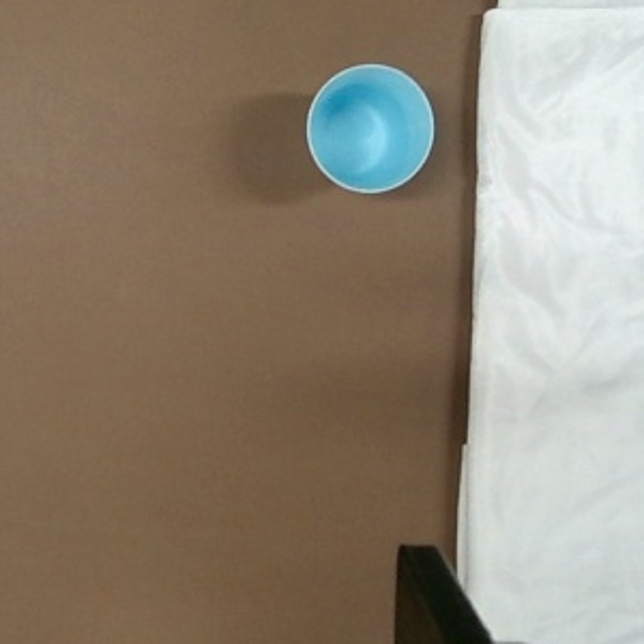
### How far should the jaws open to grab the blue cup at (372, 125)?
roughly 8.5 centimeters

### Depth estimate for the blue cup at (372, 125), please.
Roughly 57.7 centimeters.

